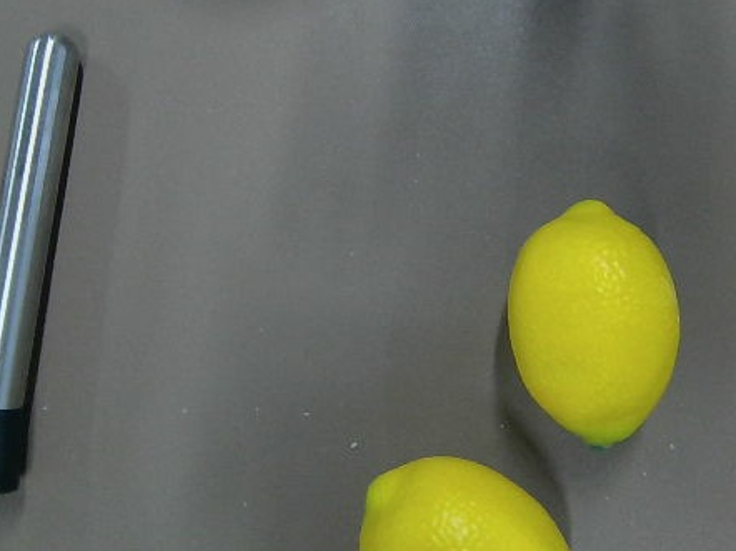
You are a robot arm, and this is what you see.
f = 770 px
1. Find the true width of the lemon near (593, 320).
~73 millimetres
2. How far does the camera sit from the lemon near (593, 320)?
~276 millimetres
